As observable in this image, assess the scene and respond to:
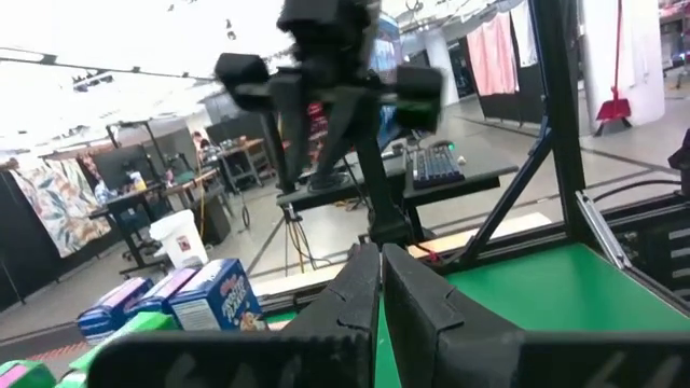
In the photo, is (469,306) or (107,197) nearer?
(469,306)

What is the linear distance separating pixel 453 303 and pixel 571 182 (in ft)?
2.375

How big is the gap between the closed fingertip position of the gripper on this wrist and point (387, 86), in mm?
201

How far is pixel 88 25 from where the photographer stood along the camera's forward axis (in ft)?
11.029

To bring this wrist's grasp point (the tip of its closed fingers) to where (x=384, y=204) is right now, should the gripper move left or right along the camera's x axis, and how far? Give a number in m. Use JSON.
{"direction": "right", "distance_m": 0.059}

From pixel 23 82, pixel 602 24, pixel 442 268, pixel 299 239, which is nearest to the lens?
pixel 442 268

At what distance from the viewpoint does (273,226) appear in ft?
14.085

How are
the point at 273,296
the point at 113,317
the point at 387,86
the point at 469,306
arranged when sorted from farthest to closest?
the point at 273,296, the point at 113,317, the point at 387,86, the point at 469,306

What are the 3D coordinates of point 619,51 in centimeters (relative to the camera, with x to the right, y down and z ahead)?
(290.8, -156.6, 369.9)

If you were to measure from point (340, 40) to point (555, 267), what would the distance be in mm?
588

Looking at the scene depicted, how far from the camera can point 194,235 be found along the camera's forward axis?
3.721 meters

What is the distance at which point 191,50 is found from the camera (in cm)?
442.4

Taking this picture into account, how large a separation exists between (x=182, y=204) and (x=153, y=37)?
79.23 inches

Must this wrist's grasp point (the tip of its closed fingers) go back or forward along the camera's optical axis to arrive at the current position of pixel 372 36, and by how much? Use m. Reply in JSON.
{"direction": "forward", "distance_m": 0.189}

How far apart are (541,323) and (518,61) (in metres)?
5.025

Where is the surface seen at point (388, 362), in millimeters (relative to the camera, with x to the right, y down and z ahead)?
(63, 256, 538)

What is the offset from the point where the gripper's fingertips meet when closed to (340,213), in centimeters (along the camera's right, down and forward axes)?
(-9.9, 17.1, 390.3)

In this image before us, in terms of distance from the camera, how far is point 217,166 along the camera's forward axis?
5.132 metres

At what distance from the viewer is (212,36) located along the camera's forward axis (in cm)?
438.0

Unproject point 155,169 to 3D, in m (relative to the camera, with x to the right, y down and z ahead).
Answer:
(-2.283, -0.328, 4.126)

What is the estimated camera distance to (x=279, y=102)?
0.917ft

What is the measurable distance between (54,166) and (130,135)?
1079 millimetres

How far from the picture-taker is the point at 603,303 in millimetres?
520

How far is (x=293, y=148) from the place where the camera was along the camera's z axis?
0.278m

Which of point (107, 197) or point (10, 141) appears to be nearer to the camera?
point (107, 197)

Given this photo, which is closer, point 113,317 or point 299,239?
point 113,317

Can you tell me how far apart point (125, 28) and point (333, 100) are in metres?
4.477
